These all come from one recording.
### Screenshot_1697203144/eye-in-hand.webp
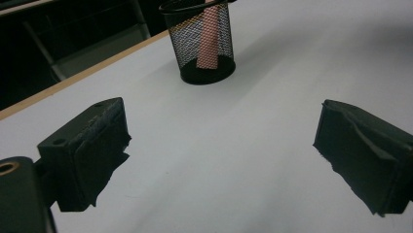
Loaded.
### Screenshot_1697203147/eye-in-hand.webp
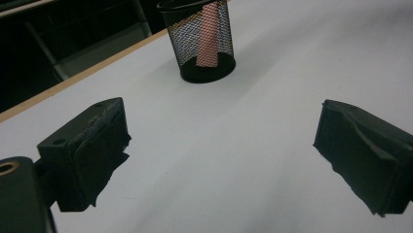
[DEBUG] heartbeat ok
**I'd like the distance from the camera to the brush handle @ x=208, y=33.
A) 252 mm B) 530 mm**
A)

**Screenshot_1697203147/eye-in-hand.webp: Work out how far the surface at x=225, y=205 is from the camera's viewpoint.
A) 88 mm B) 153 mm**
B)

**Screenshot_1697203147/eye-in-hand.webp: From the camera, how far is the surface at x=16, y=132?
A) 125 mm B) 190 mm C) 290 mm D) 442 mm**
C)

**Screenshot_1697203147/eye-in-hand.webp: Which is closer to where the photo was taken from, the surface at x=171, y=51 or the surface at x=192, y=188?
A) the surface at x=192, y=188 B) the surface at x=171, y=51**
A)

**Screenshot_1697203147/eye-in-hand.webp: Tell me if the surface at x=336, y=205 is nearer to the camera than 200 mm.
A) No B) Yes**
B)

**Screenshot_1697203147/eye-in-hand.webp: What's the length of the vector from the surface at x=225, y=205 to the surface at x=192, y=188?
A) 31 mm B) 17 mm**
A)

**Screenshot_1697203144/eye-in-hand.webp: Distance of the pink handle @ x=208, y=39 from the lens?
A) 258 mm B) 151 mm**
A)

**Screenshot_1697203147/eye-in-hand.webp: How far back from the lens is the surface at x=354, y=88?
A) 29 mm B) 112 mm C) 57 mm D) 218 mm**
D)

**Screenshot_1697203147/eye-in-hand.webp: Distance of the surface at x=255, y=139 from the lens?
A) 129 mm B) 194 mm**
B)

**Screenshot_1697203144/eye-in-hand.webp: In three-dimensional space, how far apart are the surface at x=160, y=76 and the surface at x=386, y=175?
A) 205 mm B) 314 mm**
B)

